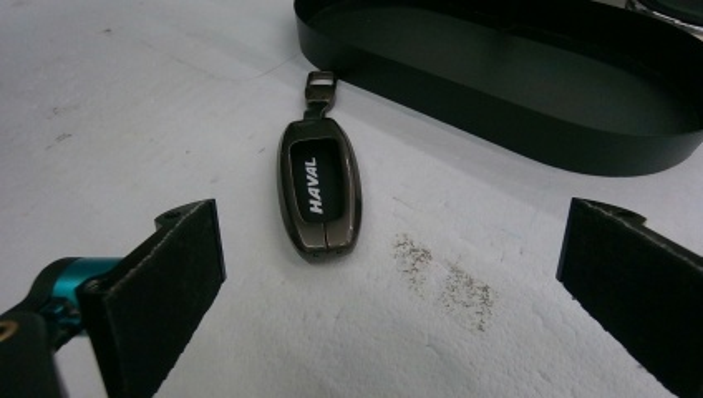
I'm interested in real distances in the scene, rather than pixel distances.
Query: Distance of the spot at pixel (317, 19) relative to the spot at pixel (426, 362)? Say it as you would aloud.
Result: twenty-nine centimetres
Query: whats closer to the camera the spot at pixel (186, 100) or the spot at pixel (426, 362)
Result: the spot at pixel (426, 362)
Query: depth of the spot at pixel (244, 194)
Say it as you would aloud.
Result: nineteen centimetres
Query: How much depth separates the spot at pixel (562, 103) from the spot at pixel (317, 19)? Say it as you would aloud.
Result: eight centimetres
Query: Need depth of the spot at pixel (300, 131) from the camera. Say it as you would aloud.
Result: nineteen centimetres
